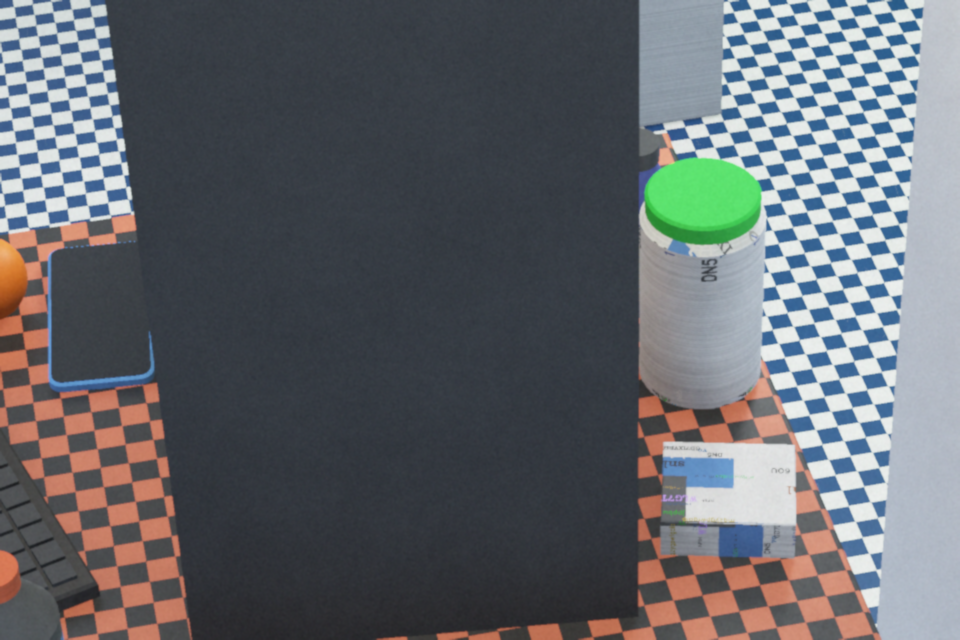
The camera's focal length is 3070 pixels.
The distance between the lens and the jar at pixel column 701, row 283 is 6.2 feet.
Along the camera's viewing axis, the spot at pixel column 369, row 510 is 5.8 feet out.
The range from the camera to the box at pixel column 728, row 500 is 6.1 feet.
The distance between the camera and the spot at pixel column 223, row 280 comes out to 5.4 feet.
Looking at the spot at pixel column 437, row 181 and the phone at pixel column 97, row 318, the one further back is the phone at pixel column 97, row 318.
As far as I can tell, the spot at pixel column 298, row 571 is 5.9 feet from the camera.
